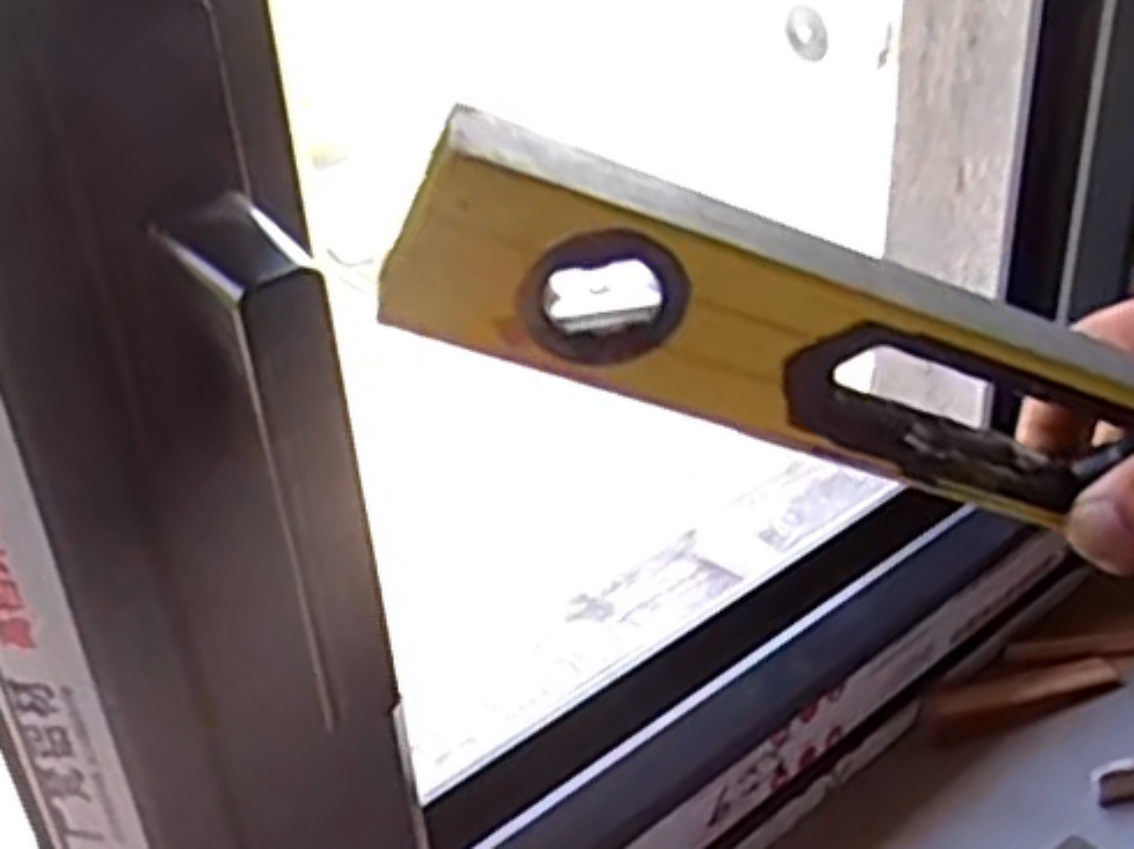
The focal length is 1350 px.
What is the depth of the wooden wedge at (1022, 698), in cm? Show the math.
Opposite edges: (923, 716), (1116, 667)
Actual size ≈ 10.9 cm
Size in pixels = √((1116 - 923)² + (716 - 667)²) = 199 px
Distance from the camera = focal length · actual size / size in pixels = 1350 · 10.9 / 199 = 73.9 cm
